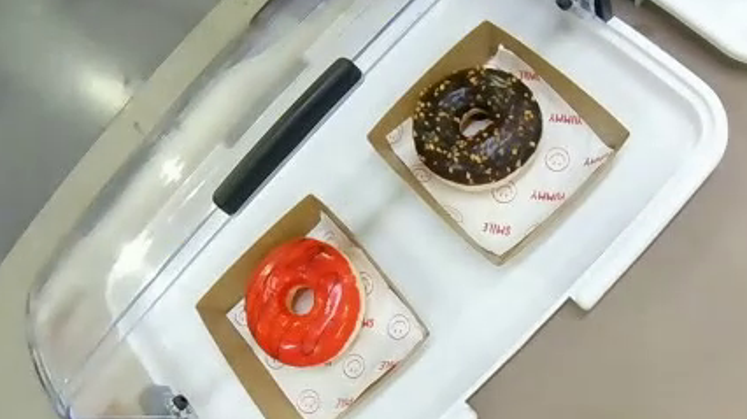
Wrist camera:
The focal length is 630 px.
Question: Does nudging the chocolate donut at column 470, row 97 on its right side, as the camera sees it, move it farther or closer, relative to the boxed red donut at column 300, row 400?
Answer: Closer.

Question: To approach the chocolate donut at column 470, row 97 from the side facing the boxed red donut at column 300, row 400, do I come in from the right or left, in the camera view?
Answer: Left.

